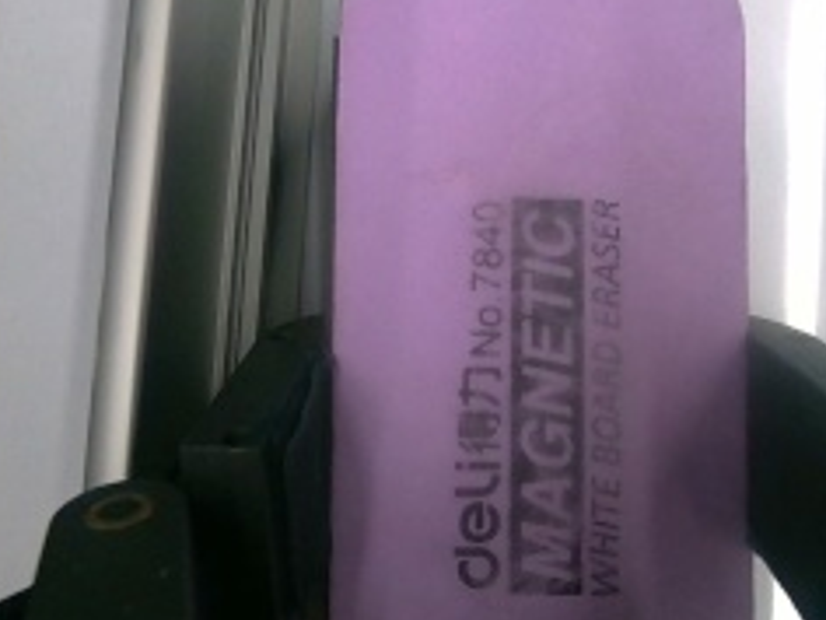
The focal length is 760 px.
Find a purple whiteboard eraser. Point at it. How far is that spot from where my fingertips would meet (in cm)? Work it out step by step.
Where the fingertips would meet: pixel (528, 397), depth ≈ 11.2 cm
Purple whiteboard eraser: pixel (544, 572), depth ≈ 8.4 cm
Ahead = object depth − fingertip depth = 8.4 − 11.2 = -2.8 cm
Right of the fingertips ≈ 0.0 cm
Down from the fingertips ≈ 1.8 cm
Total distance = √(ahead² + right² + down²) = √((-2.8)² + 0.0² + 1.8²) = 3.3 cm
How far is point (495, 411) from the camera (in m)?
0.09
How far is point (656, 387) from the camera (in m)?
0.09
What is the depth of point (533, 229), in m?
0.09
